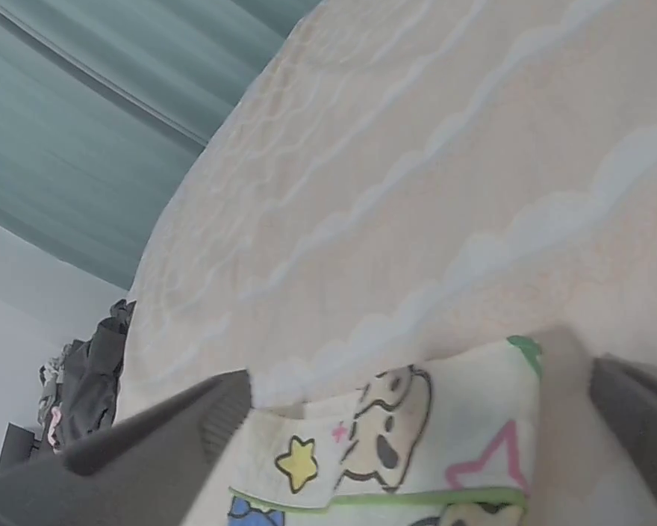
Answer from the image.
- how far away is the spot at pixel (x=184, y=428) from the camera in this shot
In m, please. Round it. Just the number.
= 0.08
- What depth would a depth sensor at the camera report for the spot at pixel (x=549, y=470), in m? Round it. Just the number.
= 0.07
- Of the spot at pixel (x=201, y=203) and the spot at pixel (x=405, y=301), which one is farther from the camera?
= spot at pixel (x=201, y=203)
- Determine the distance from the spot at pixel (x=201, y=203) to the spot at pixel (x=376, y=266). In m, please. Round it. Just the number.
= 0.61
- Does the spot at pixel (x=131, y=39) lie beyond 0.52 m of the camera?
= Yes.
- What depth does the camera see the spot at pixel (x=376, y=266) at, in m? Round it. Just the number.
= 0.17
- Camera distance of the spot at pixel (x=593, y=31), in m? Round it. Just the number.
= 0.10
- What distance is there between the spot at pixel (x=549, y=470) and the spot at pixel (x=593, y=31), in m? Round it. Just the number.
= 0.14
